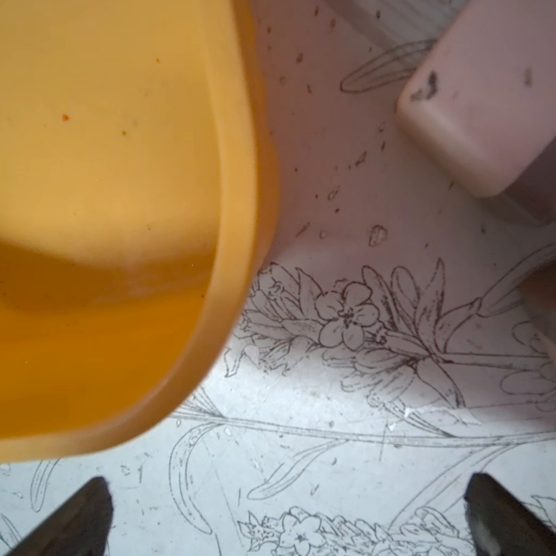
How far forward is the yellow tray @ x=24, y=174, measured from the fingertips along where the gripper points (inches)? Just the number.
3.0
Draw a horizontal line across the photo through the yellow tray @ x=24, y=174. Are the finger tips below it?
yes
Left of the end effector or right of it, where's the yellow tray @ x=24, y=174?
left
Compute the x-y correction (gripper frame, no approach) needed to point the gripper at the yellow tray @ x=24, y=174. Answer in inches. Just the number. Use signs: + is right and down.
[-3.9, -2.4]
